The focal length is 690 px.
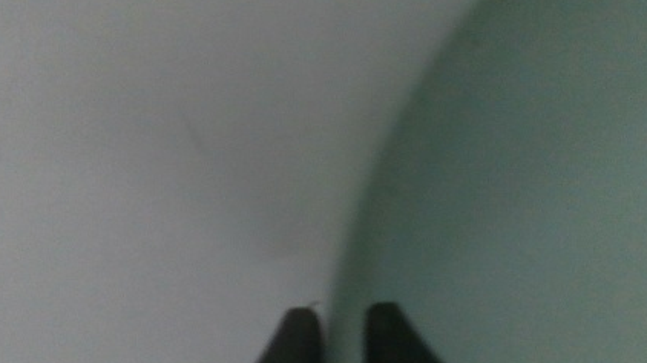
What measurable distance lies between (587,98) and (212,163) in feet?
0.244

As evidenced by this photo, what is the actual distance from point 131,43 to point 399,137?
5.3cm

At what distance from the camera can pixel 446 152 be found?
0.134 meters

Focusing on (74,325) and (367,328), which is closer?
(367,328)

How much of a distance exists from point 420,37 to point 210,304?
2.55 inches

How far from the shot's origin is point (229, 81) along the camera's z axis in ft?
0.435

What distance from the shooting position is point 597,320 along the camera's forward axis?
0.145 metres

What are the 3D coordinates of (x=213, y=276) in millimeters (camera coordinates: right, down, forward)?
(-21, 18, 135)

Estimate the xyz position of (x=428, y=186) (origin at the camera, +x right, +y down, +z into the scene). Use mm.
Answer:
(20, 1, 134)

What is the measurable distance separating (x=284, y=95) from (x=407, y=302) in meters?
0.047

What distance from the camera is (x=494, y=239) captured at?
139 mm

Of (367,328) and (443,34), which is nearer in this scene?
(367,328)

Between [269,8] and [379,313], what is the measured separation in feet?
0.202

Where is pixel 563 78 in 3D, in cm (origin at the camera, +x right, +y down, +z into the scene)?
(4.7, -2.0, 13.5)

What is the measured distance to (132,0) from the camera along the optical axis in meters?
0.132

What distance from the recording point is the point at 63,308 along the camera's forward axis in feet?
0.432

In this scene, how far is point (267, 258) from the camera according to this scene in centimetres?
13.1

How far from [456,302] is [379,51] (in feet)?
0.171

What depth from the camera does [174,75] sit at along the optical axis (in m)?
0.132

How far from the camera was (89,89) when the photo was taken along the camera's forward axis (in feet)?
0.424

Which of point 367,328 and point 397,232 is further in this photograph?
point 397,232
